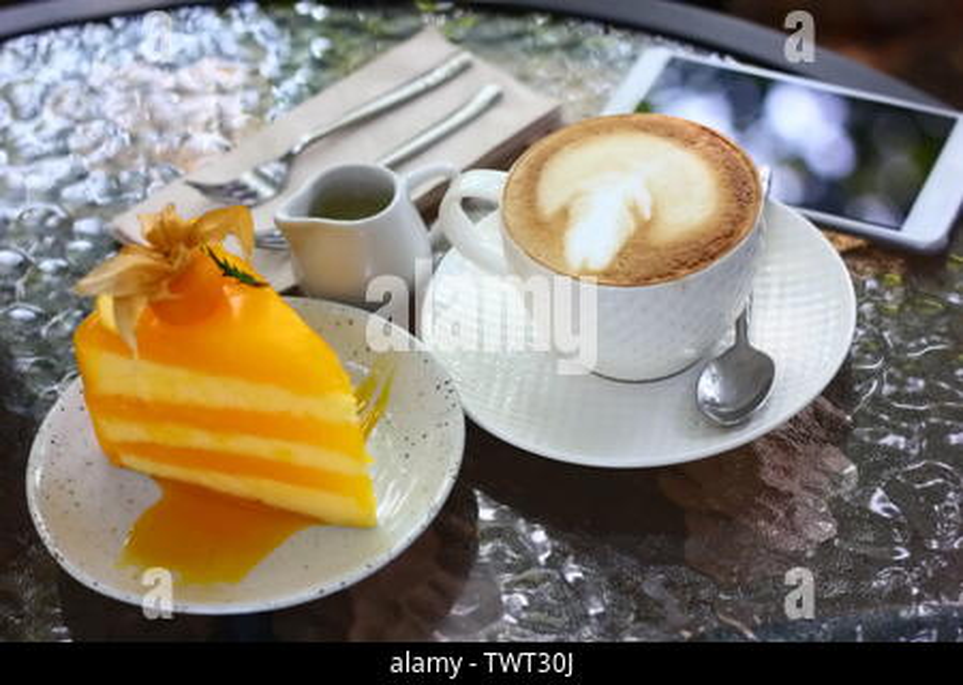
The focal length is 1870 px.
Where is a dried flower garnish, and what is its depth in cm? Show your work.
Location: (161, 260)
Opposite edges: (80, 294), (247, 208)
Size in pixels = sqrt((247 - 80)^2 + (294 - 208)^2) = 188 px
True size: about 6.4 cm
Distance from the camera = focal length * true size / size in pixels = 1870 * 6.4 / 188 = 63.7 cm
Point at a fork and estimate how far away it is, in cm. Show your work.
Location: (281, 165)
Opposite edges: (212, 200), (469, 56)
Size in pixels = sqrt((469 - 212)^2 + (200 - 56)^2) = 295 px
True size: about 12.4 cm
Distance from the camera = focal length * true size / size in pixels = 1870 * 12.4 / 295 = 78.6 cm
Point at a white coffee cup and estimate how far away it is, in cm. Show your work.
Location: (619, 311)
Opposite edges: (439, 221), (722, 332)
Size in pixels = sqrt((722 - 439)^2 + (332 - 221)^2) = 304 px
True size: about 10.7 cm
Distance from the camera = focal length * true size / size in pixels = 1870 * 10.7 / 304 = 65.8 cm
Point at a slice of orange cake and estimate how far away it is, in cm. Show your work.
Location: (219, 375)
Opposite edges: (110, 262), (362, 525)
Size in pixels = sqrt((362 - 110)^2 + (525 - 262)^2) = 364 px
True size: about 12.8 cm
Distance from the camera = focal length * true size / size in pixels = 1870 * 12.8 / 364 = 65.8 cm
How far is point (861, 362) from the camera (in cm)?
70.9
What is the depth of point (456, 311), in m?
0.72
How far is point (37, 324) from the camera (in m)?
0.75
